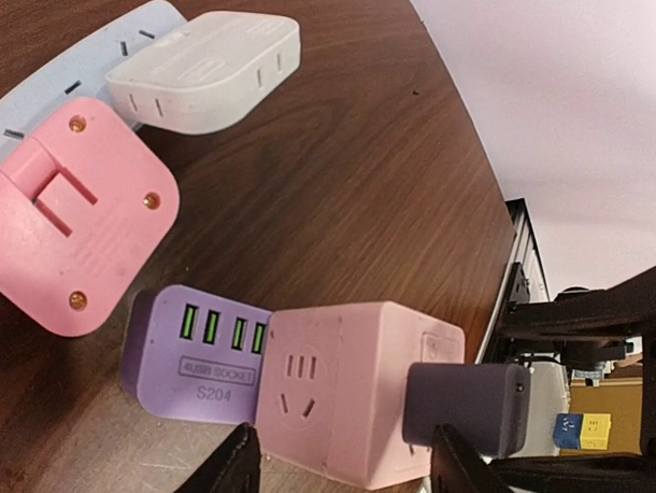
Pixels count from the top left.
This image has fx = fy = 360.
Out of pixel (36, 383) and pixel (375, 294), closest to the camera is pixel (36, 383).
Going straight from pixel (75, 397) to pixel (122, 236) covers 7.3 cm.
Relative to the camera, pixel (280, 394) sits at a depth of 12.6 cm.
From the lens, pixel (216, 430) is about 15.0 cm away.
